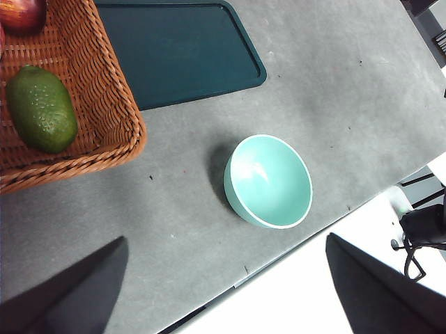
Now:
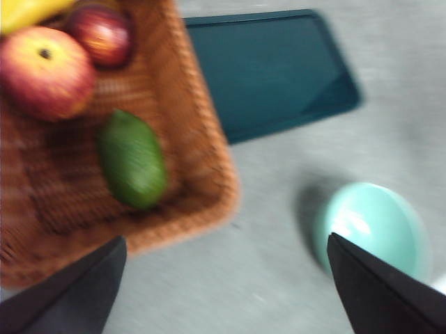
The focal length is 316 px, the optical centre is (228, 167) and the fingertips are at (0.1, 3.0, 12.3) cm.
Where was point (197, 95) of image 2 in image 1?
[104, 54]
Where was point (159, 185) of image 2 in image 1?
[68, 128]
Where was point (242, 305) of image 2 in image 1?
[157, 243]
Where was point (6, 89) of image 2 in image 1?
out of view
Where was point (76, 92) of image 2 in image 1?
out of view
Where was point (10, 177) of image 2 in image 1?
out of view
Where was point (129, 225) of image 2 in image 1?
[40, 166]
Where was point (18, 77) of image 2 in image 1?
out of view
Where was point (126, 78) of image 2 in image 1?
[37, 46]
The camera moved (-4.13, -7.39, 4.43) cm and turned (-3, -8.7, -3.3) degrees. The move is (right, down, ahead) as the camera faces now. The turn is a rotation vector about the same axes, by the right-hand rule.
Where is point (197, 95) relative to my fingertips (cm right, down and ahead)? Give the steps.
Match in image 1: (104, 54)
Lens distortion: small
Corrected for the turn = (104, 54) rotated by (3, 8.7, 3.3) degrees = (162, 35)
Shift in y = 35 - 95 = -60 px
Pixels from centre = 35 - 167 = -132 px
Depth = (focal length * move down - pixels from centre * move ahead) / shift = (316 * (-7.39) - (-132) * 4.43) / (-60) = (-2335.24 - (-584.76)) / (-60) = -1750.48 / (-60) = 29.2 cm
Right of the camera = (x - centre x) * depth / focal length = (197 - 228) * 29.2 / 316 = -2.9 cm
Down from the camera = (y - centre y) * depth / focal length = (95 - 167) * 29.2 / 316 = -6.7 cm
From the fingertips = (right, down, depth) - fingertips = (-2.9, -6.7, 29.2) - (0.1, 3.0, 12.3) = (-3.0, -9.7, 16.9) cm
Is that point where the fingertips would close? no
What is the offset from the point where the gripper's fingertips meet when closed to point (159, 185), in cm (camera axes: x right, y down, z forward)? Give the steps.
Match in image 1: (68, 128)
Lens distortion: small
Corrected for the turn = (68, 128) rotated by (3, 8.7, 3.3) degrees = (126, 107)
Shift in y = 107 - 185 = -78 px
Pixels from centre = 107 - 167 = -60 px
Depth = (focal length * move down - pixels from centre * move ahead) / shift = (316 * (-7.39) - (-60) * 4.43) / (-78) = (-2335.24 - (-265.8)) / (-78) = -2069.44 / (-78) = 26.5 cm
Right of the camera = (x - centre x) * depth / focal length = (159 - 228) * 26.5 / 316 = -5.8 cm
Down from the camera = (y - centre y) * depth / focal length = (185 - 167) * 26.5 / 316 = 1.5 cm
From the fingertips = (right, down, depth) - fingertips = (-5.8, 1.5, 26.5) - (0.1, 3.0, 12.3) = (-5.9, -1.5, 14.2) cm
Is that point where the fingertips would close? no
